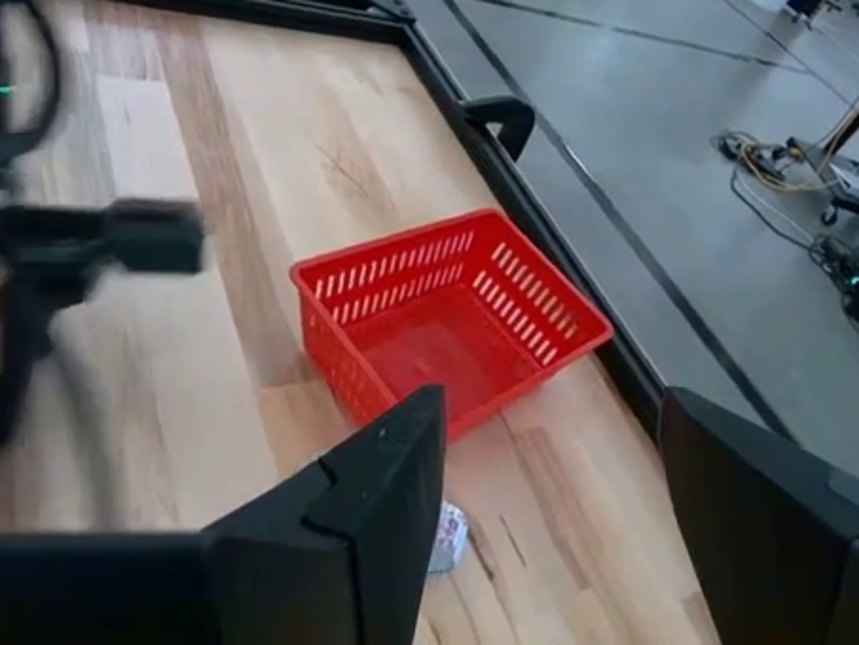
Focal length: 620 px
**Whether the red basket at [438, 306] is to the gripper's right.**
No

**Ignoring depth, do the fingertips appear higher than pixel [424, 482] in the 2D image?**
Yes.

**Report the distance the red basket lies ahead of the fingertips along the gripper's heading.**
Along the gripper's pointing direction, the red basket lies ahead of the fingertips by 27.8cm.

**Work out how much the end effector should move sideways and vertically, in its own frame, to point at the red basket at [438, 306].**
The in-plane displacement from the gripper axis to the red basket at [438, 306] amounts to 4.7cm left and 8.5cm down.

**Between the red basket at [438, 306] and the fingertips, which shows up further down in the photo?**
In the photo, the fingertips appear further down.

